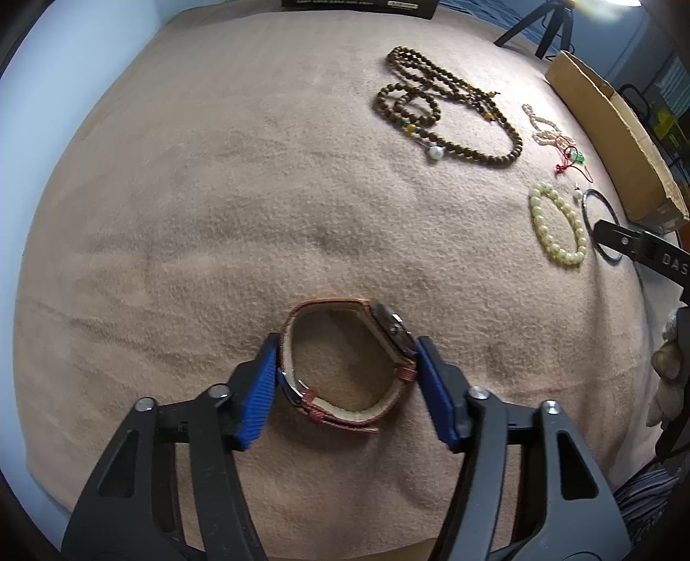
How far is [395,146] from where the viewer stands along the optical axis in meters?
0.15

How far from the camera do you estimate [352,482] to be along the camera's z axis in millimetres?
96

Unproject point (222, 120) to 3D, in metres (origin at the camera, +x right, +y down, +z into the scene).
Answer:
(-0.087, -0.107, 0.150)

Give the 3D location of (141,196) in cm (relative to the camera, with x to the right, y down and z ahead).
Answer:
(-13.4, -4.9, 13.1)

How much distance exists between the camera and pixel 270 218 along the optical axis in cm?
12.9

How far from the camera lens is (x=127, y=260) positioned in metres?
0.12

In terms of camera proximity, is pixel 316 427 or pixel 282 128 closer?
pixel 316 427

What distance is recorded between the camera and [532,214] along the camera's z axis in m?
0.14

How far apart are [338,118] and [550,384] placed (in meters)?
0.21

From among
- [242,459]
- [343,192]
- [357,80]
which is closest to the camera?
[242,459]

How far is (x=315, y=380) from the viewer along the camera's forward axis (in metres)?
0.11

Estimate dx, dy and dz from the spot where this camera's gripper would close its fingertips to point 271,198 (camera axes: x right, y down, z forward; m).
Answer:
(-0.039, -0.074, 0.002)

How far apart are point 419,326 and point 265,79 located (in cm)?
21.2

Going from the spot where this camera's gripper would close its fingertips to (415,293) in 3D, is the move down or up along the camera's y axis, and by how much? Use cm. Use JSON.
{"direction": "up", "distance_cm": 2.5}

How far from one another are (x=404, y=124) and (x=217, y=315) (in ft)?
0.52

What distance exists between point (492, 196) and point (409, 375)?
116mm

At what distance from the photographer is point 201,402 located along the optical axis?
6.6 centimetres

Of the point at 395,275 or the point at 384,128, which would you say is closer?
the point at 395,275

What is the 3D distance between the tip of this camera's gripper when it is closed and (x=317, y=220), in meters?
0.06

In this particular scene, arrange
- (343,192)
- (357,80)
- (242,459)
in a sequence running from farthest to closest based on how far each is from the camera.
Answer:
(357,80) > (343,192) > (242,459)

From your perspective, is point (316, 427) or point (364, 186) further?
point (364, 186)

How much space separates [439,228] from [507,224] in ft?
0.16

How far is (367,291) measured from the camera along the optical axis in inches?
4.80

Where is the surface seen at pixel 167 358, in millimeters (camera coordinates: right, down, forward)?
(-90, 43, 107)

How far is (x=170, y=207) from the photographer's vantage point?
12.9cm

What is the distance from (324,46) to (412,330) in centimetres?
26.2

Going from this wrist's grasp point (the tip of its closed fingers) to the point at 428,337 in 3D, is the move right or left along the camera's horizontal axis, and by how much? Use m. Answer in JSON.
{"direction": "right", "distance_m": 0.035}
